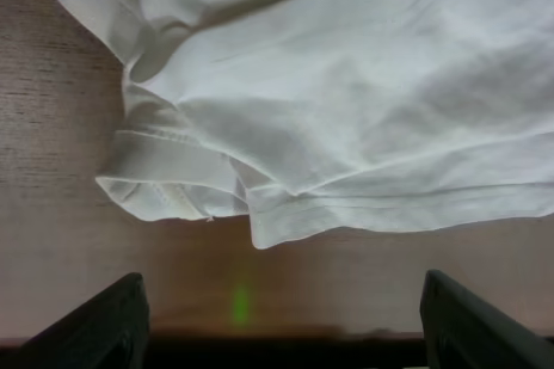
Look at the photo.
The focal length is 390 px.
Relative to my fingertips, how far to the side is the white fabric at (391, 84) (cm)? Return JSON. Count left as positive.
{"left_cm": -4.2}
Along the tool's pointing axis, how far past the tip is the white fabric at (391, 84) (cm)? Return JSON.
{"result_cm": 8.4}
